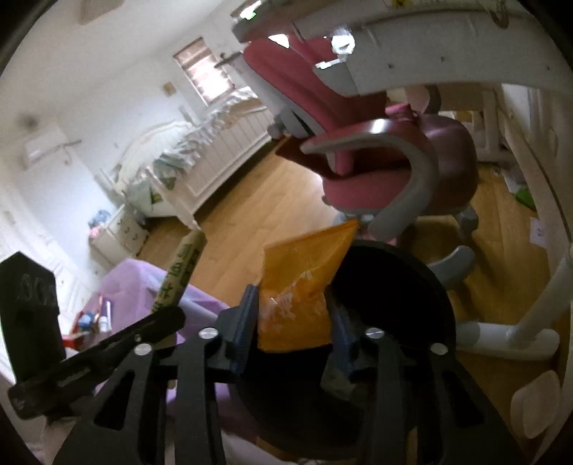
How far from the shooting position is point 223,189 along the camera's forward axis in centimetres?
230.1

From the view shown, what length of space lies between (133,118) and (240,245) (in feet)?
12.480

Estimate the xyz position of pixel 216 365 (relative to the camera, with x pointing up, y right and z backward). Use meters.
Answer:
(-0.045, -0.025, -0.066)

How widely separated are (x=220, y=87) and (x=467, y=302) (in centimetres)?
452.6

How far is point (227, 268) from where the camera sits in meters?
1.298

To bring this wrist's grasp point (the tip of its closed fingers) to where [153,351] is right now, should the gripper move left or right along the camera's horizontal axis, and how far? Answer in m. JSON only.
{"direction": "left", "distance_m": 0.052}

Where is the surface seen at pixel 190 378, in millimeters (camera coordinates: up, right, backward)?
(-44, -31, -54)

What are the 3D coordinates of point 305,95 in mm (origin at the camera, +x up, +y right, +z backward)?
(310, 38, -405)

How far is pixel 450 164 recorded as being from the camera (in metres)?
0.358

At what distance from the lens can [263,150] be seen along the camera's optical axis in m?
2.584

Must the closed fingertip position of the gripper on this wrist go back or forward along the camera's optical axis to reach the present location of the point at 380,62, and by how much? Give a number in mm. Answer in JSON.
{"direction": "forward", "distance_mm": 56}

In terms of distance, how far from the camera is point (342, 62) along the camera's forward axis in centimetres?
20.8

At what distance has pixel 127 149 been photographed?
2.988 metres

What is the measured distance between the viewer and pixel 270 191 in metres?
1.730

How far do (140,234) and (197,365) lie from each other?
3.463 m

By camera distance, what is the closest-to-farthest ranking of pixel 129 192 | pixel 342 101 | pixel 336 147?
pixel 336 147 → pixel 342 101 → pixel 129 192

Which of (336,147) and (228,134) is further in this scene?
(228,134)

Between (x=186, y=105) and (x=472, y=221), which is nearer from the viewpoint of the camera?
(x=472, y=221)

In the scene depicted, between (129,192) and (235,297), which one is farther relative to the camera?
(129,192)

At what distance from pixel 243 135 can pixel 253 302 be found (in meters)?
2.420

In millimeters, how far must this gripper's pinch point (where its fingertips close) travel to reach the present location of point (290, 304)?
18

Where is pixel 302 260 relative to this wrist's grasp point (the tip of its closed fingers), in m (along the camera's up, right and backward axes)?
(0.024, 0.007, 0.005)

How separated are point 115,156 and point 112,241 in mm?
1767

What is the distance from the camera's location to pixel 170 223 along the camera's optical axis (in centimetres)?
257.2

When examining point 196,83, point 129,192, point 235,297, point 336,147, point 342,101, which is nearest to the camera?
point 336,147

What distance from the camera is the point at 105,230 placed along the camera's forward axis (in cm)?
221.9

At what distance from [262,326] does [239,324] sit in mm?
26
